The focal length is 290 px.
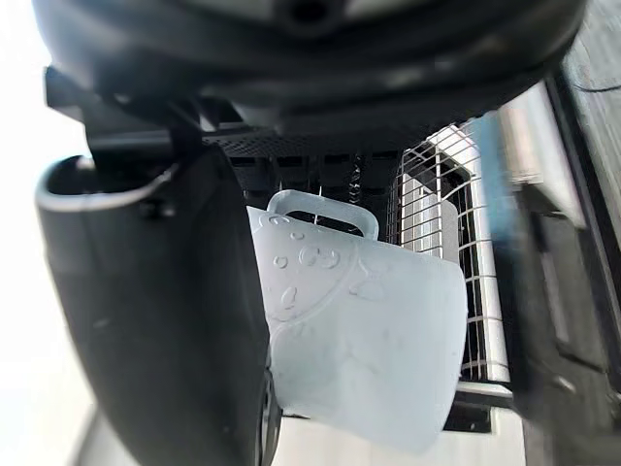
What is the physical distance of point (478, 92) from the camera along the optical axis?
0.166ft

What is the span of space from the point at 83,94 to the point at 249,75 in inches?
1.06

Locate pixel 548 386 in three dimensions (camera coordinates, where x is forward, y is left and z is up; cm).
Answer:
(12.1, -9.8, -6.2)

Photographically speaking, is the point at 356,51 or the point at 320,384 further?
the point at 320,384

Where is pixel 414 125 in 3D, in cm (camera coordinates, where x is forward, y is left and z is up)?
(5.9, -2.0, 2.3)

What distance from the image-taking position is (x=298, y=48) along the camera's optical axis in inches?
1.64

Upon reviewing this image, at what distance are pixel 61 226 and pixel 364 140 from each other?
2.35 inches

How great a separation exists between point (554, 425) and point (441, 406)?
0.258ft

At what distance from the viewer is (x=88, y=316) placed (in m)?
0.04

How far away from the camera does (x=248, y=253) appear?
0.06m

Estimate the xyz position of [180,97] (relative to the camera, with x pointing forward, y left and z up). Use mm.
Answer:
(47, 22, 23)

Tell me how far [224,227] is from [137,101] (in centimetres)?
2.4

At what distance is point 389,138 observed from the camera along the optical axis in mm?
68

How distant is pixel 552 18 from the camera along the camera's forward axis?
0.142ft

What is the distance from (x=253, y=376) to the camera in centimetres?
6.6

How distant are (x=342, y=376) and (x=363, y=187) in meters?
0.07

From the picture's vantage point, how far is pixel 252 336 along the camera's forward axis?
0.07 m

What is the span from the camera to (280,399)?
0.280ft

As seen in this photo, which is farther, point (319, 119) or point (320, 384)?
point (320, 384)
